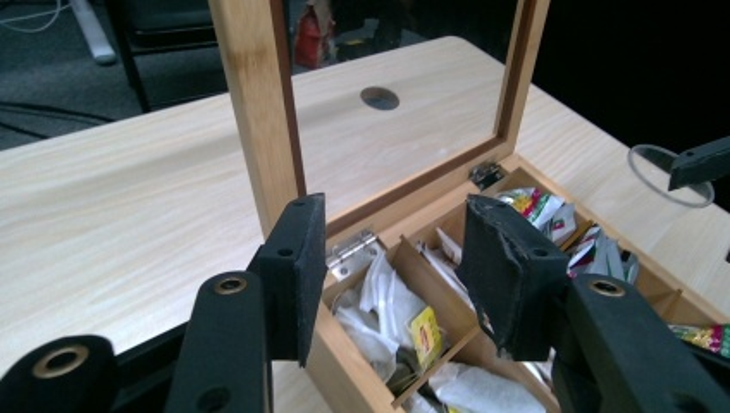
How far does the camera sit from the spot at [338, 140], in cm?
20.1
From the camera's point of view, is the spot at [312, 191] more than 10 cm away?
yes
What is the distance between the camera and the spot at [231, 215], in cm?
31.5
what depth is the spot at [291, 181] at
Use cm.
17.7
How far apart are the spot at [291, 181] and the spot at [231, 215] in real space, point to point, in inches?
6.3
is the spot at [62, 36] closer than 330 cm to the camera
yes
